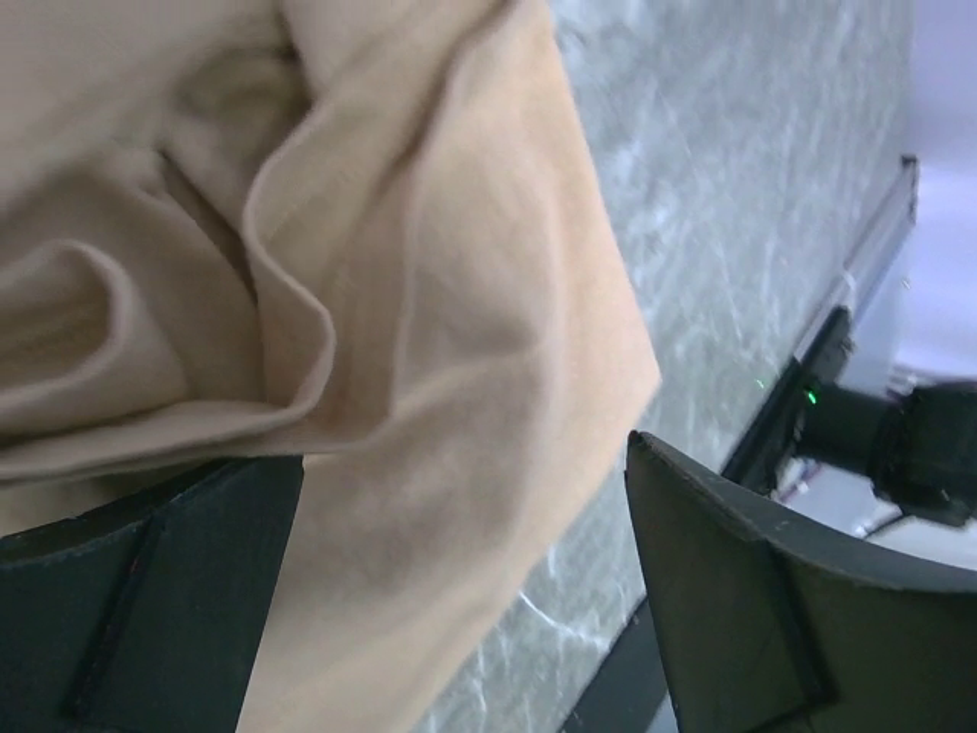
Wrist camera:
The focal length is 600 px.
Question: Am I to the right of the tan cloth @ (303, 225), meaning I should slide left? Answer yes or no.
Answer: Yes

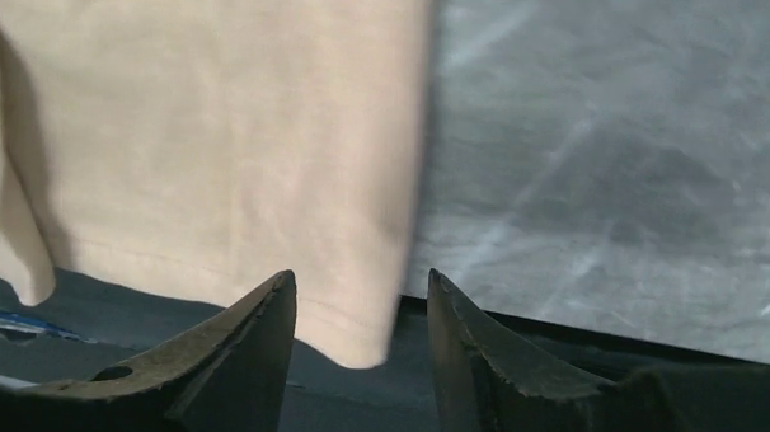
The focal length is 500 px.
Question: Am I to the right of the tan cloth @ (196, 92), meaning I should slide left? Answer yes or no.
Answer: Yes

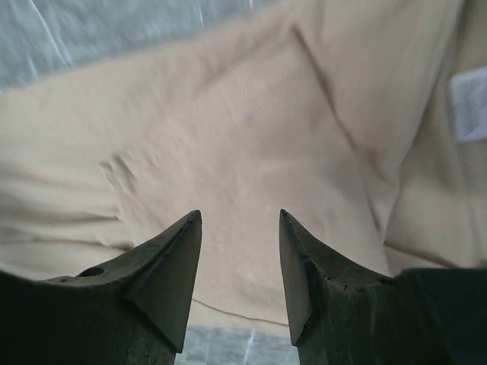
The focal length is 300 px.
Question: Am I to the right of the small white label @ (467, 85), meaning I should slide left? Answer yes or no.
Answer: No

